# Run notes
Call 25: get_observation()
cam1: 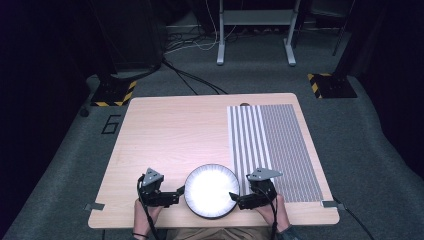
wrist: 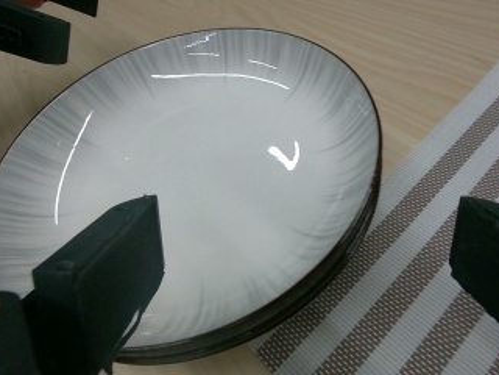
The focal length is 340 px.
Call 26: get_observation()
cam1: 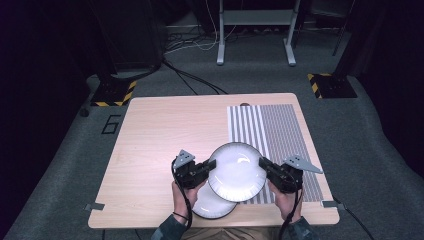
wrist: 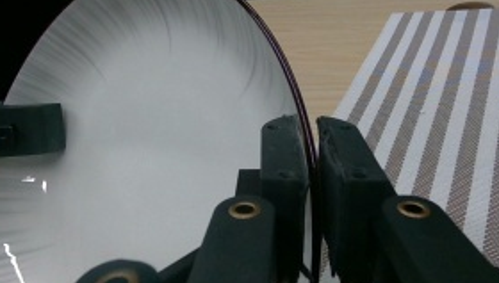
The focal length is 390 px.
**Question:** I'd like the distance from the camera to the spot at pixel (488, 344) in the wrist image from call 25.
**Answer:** It's roughly 4.9 inches from the lens.

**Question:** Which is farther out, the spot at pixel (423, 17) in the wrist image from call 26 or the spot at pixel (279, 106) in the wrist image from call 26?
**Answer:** I think the spot at pixel (423, 17) in the wrist image from call 26.

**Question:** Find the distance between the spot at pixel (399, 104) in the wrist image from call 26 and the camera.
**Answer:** 12.6 inches, roughly.

